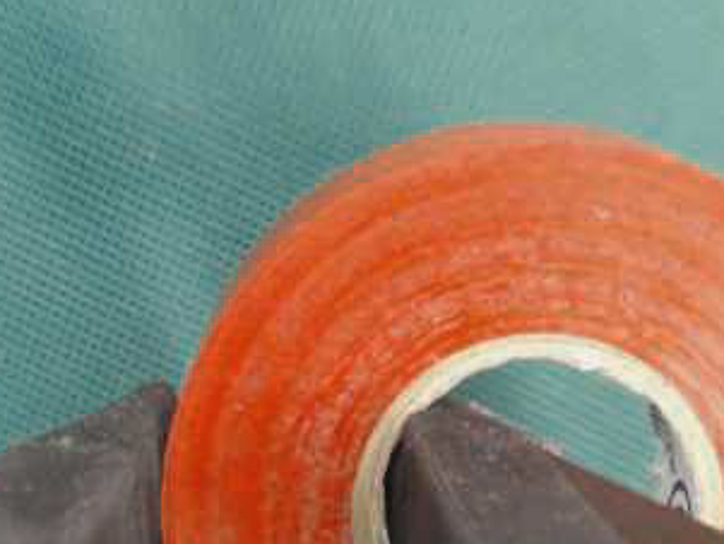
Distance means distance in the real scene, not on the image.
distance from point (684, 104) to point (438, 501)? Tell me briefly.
Best guess: 100 mm.

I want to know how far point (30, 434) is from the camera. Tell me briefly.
About 205 mm.

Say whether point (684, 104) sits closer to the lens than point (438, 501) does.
No.

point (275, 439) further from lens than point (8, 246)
No.

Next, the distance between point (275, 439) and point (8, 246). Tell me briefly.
It's about 79 mm.

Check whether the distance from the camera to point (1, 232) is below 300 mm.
Yes.

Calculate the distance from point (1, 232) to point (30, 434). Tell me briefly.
They're about 28 mm apart.

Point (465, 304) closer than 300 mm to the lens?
Yes.

